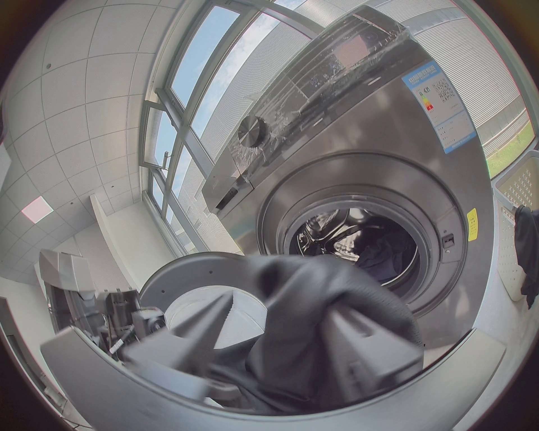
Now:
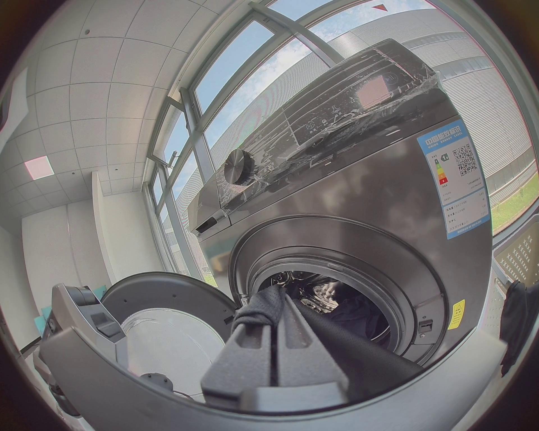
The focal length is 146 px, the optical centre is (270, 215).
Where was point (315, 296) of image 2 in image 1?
[336, 253]
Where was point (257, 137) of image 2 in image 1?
[265, 102]
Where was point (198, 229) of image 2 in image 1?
[218, 206]
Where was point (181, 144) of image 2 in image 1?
[170, 144]
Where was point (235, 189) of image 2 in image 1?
[254, 152]
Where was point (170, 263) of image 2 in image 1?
hidden
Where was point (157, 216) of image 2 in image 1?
[164, 220]
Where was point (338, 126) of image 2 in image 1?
[338, 78]
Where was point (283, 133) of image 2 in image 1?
[291, 92]
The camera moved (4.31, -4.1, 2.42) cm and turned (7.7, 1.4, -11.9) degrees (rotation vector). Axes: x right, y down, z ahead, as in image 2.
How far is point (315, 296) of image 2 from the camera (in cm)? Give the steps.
Same point in image 1: (336, 253)
Lens distortion: too large to triangulate
Depth by eye ≈ 55.3 cm
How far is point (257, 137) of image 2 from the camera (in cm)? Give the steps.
Same point in image 1: (265, 102)
Lens distortion: too large to triangulate
Depth by eye ≈ 20.7 cm
